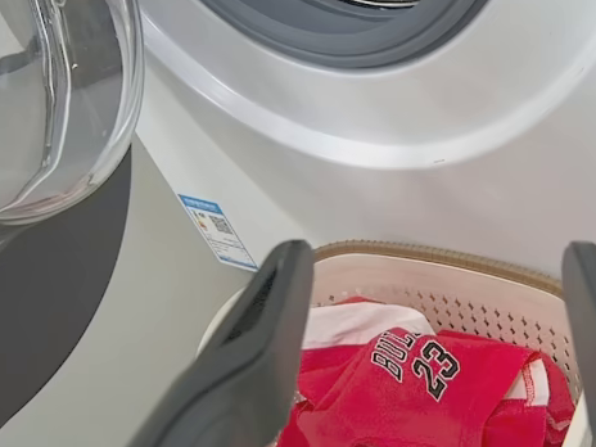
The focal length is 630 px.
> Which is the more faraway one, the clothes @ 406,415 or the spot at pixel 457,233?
The spot at pixel 457,233
